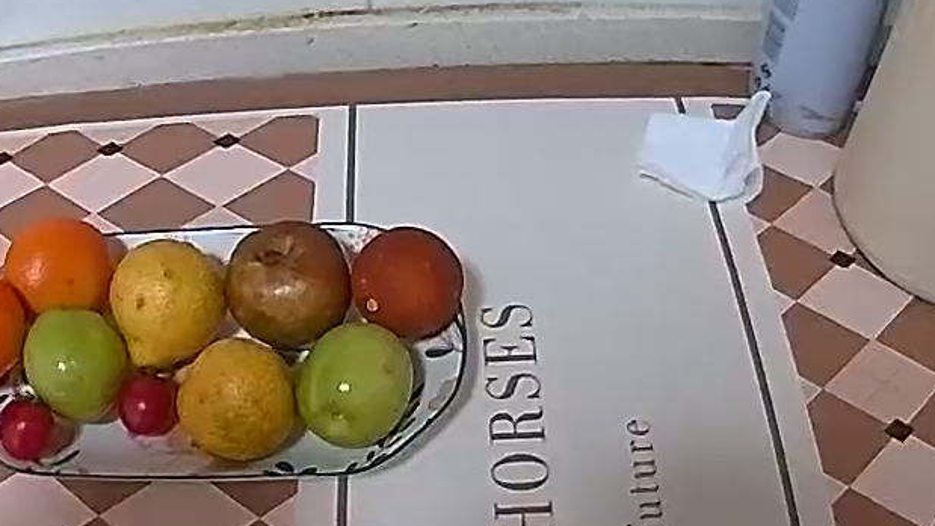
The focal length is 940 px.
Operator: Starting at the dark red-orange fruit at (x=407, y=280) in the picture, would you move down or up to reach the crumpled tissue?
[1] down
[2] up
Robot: 2
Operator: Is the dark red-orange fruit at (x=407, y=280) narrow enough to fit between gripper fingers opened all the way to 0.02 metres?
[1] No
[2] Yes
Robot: 1
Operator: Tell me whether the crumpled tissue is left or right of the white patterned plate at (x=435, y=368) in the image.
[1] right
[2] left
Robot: 1
